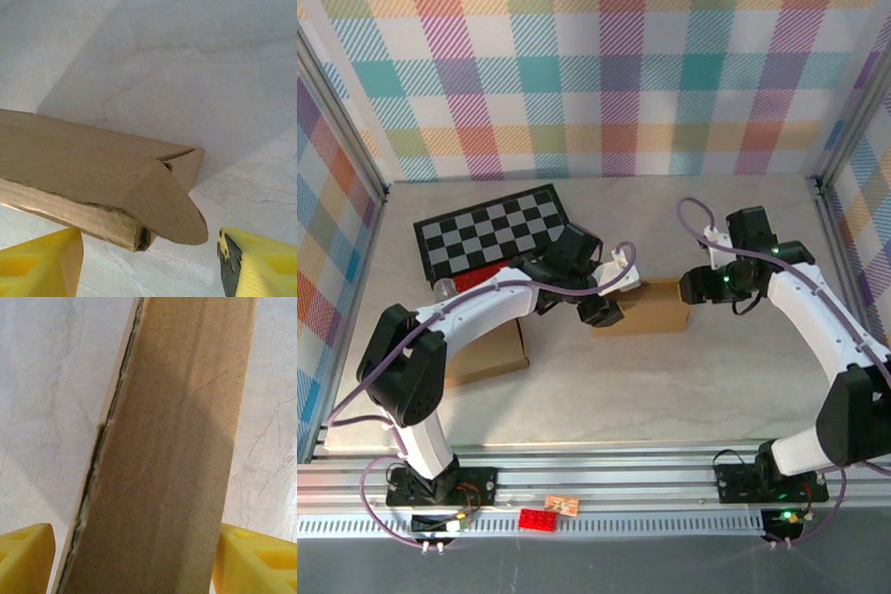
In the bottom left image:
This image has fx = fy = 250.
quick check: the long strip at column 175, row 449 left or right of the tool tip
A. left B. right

B

